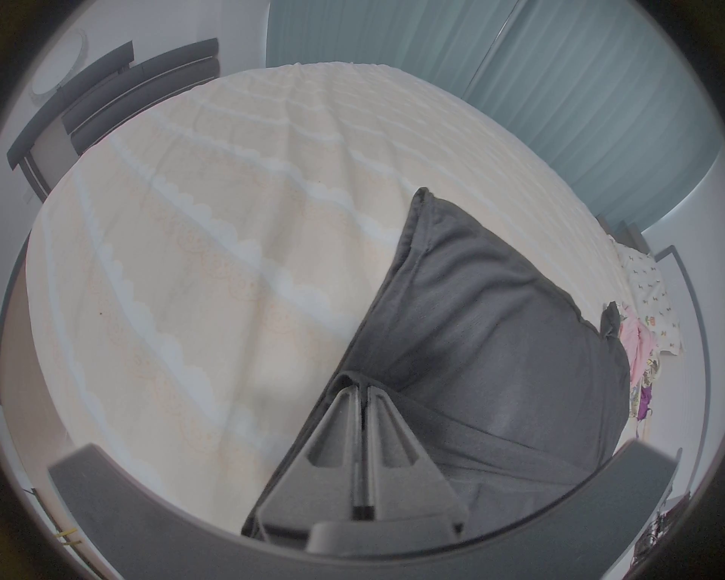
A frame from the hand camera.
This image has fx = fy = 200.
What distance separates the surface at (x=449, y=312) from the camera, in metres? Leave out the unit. 0.127
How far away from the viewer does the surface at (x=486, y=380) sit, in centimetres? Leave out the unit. 11.5
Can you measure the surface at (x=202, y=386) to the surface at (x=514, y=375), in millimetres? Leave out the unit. 208
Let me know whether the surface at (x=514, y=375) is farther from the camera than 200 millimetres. Nope.
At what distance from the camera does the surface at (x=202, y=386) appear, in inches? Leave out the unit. 3.1
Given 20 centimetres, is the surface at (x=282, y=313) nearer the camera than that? Yep.
